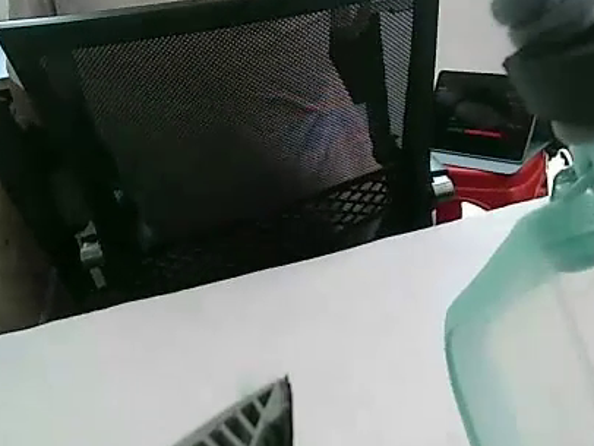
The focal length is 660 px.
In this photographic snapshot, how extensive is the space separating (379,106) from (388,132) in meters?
0.039

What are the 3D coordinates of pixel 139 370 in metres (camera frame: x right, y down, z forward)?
(-0.117, 0.111, 0.495)

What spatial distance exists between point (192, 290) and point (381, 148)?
387 mm

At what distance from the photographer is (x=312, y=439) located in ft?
1.317

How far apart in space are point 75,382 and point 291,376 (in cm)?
16.7

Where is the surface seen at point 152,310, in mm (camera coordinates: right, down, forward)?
(-123, 75, 567)

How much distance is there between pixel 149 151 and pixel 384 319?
42.9cm

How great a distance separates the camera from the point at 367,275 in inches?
21.83

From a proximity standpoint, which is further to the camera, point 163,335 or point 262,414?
point 163,335

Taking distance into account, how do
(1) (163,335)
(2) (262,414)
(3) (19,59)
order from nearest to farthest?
1. (2) (262,414)
2. (1) (163,335)
3. (3) (19,59)

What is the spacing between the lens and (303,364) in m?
0.465

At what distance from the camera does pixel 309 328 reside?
503 mm

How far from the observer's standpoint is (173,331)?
534mm

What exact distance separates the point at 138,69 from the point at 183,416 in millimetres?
448

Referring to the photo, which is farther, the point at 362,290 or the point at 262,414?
the point at 362,290

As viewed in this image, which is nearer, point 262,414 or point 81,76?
point 262,414

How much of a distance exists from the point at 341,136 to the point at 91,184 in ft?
1.043

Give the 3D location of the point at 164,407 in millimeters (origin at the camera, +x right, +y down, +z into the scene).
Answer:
(-91, 127, 453)

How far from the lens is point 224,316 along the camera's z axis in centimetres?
53.8

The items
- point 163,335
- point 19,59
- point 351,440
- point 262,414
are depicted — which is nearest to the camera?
point 262,414

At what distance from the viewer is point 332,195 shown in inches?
35.24

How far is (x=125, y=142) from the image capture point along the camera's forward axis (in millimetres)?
803

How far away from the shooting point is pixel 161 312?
1.843 feet
